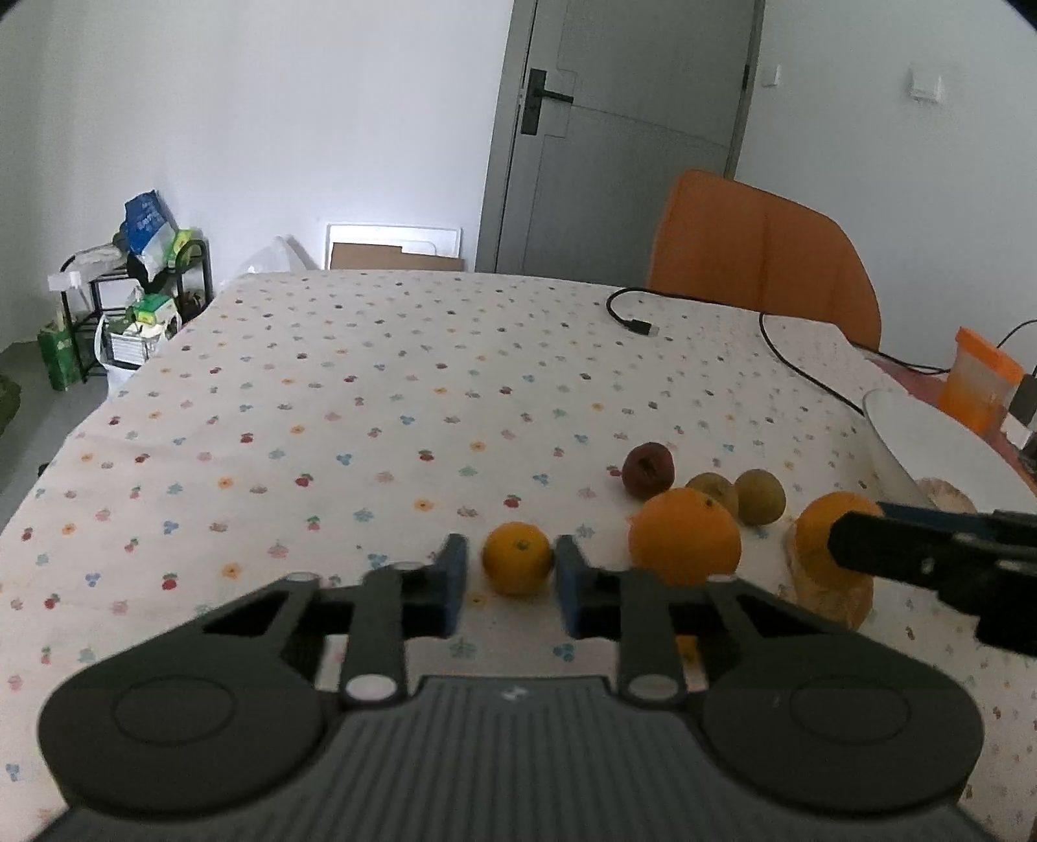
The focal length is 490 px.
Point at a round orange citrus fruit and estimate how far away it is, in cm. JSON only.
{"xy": [516, 550], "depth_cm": 15.4}
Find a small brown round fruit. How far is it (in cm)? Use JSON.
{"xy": [649, 463], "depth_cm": 20.9}
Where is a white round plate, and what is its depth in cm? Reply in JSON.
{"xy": [916, 442], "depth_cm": 28.0}
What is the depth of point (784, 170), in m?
1.20
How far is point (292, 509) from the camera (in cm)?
17.9
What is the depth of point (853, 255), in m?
0.66
